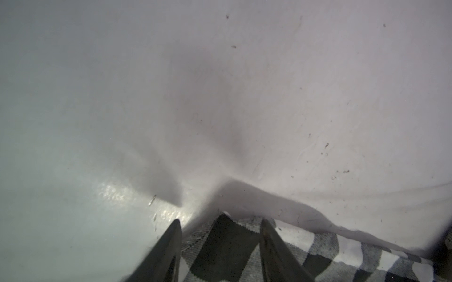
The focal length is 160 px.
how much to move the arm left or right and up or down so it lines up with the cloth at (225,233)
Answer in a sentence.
The move is 2 mm to the right and 20 mm down.

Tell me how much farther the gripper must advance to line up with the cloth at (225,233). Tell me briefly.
Around 12 mm to go.

